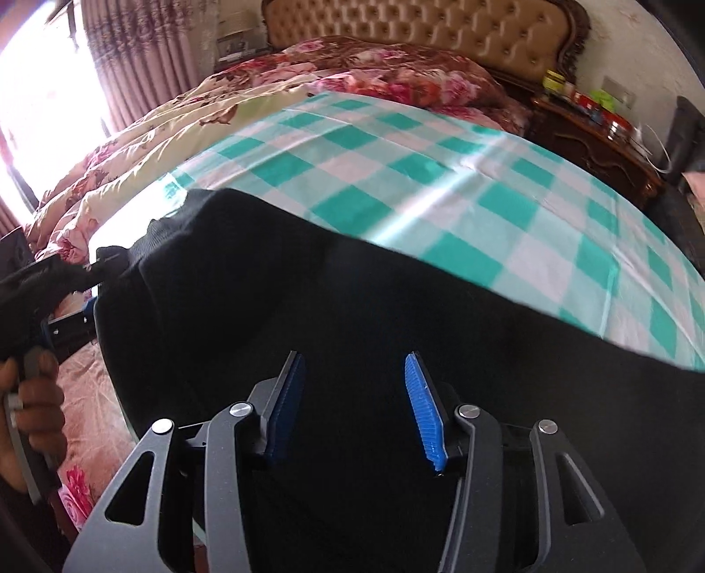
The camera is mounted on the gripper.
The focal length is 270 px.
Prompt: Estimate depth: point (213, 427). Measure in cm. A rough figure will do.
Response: 6 centimeters.

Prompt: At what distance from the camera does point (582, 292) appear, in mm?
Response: 169 millimeters.

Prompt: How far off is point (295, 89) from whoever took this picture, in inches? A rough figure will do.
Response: 21 inches.

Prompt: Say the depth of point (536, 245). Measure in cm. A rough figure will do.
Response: 20 centimeters.

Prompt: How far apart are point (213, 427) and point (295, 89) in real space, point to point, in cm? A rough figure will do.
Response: 74 centimeters.

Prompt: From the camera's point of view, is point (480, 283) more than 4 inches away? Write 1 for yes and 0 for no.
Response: 1

